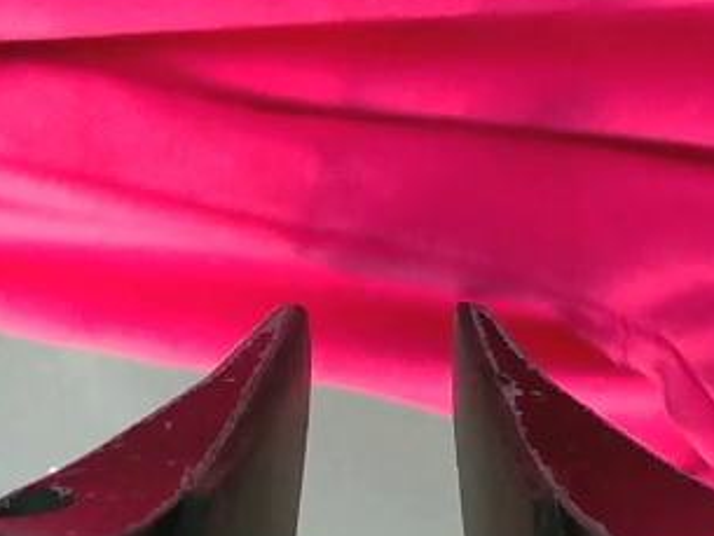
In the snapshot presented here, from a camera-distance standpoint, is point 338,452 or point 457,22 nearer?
point 457,22

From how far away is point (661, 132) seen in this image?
135 mm

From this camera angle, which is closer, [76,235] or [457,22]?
[457,22]

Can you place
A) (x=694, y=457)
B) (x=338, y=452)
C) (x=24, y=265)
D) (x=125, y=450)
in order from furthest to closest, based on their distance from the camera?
(x=338, y=452) → (x=24, y=265) → (x=694, y=457) → (x=125, y=450)

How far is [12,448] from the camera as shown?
0.839 ft

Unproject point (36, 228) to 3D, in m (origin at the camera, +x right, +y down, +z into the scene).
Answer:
(-0.061, -0.008, 0.177)

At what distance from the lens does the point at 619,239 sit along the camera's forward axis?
0.483 ft

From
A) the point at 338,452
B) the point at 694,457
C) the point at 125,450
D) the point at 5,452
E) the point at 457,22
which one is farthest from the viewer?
the point at 5,452

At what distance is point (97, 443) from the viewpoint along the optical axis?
0.806 ft

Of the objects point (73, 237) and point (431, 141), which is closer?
point (431, 141)

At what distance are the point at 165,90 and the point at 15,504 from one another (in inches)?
3.58

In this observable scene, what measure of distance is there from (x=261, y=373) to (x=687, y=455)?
0.304ft

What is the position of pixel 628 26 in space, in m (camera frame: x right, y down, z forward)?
(0.039, -0.035, 0.128)

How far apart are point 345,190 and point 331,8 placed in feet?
0.108

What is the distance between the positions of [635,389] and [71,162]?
0.107 metres

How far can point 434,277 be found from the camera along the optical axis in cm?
16.3

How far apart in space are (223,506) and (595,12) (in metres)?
0.088

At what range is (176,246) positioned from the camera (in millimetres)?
173

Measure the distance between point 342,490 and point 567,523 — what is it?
17.5 centimetres

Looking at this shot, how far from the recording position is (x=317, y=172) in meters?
0.153

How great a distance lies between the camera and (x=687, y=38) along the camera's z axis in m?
0.127

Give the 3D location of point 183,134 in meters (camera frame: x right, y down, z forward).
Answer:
(-0.029, -0.022, 0.153)

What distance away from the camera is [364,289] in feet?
0.571
